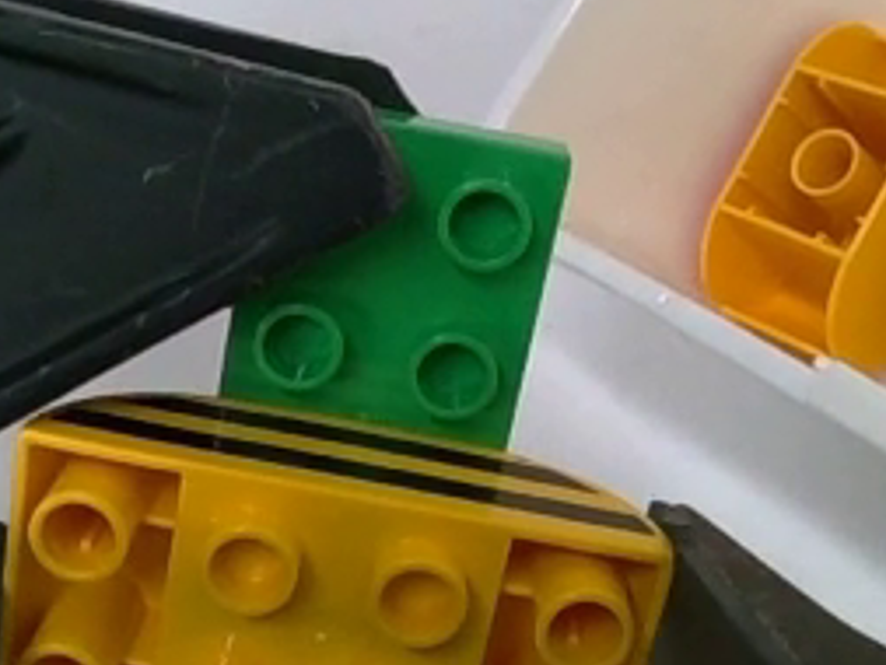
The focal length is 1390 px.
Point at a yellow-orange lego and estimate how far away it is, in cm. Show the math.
Pixel: (246, 582)
Edge pixels: (10, 536), (646, 658)
Span in the image = sqrt((646 - 10)^2 + (658 - 536)^2) = 648 px
Physical span ≈ 5.9 cm
Depth = focal length * physical span / span in the image = 1390 * 5.9 / 648 = 12.7 cm
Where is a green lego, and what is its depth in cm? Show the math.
Pixel: (400, 330)
Edge pixels: (365, 419), (425, 120)
Span in the image = sqrt((425 - 365)^2 + (419 - 120)^2) = 305 px
Physical span ≈ 3.1 cm
Depth = focal length * physical span / span in the image = 1390 * 3.1 / 305 = 14.1 cm
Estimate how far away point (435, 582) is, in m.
0.123
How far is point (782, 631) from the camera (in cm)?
10.4
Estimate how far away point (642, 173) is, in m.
0.258
